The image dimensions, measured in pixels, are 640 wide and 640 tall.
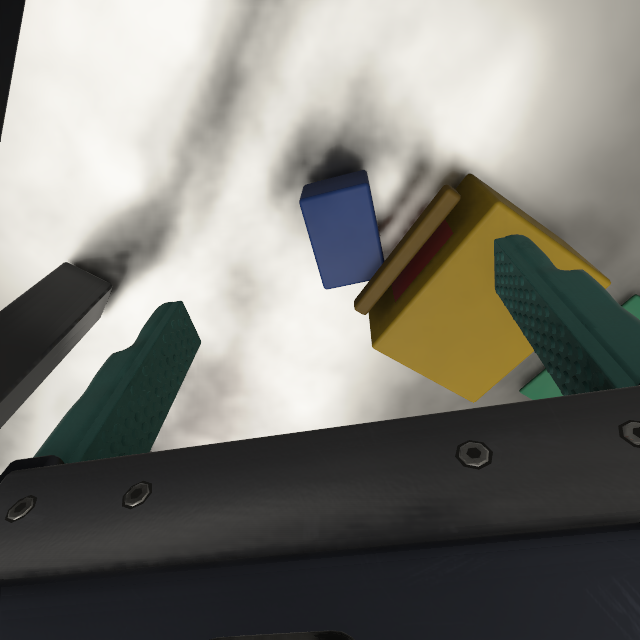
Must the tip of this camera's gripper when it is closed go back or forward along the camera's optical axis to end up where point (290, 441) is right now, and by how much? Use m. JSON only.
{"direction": "back", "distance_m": 0.086}

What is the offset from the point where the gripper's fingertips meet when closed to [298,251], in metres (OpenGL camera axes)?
(-0.018, 0.030, -0.089)

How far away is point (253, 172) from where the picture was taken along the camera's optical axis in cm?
21.8

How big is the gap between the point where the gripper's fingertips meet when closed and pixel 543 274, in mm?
68

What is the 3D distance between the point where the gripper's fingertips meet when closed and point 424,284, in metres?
0.061

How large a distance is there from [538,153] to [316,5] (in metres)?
0.124

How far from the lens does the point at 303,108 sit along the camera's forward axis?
0.659 feet

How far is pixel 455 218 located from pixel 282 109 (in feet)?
0.321

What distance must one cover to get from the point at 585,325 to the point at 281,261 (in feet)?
0.578

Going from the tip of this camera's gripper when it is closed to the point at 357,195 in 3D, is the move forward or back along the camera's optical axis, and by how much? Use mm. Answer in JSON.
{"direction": "forward", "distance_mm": 42}

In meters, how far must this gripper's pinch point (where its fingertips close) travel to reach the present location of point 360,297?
0.065

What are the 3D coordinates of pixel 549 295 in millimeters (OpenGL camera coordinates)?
(57, 6, -105)

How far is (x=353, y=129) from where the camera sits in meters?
0.205

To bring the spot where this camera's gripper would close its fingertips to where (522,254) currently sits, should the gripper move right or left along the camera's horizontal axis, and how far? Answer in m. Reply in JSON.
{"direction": "right", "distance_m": 0.055}

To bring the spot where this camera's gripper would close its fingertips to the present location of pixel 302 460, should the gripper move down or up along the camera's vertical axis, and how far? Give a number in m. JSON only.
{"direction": "down", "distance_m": 0.030}

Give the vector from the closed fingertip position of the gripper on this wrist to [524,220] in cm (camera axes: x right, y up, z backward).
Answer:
(8.0, 3.2, -2.3)

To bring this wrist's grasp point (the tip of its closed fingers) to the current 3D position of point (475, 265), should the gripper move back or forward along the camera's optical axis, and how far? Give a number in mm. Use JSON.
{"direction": "forward", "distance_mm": 34}

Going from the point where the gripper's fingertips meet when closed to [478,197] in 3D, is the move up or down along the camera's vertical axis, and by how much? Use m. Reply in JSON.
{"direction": "up", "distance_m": 0.046}

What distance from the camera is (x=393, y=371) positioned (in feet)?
0.936

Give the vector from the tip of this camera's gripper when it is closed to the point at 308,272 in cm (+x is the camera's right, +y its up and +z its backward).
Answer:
(-1.2, 1.9, -9.5)
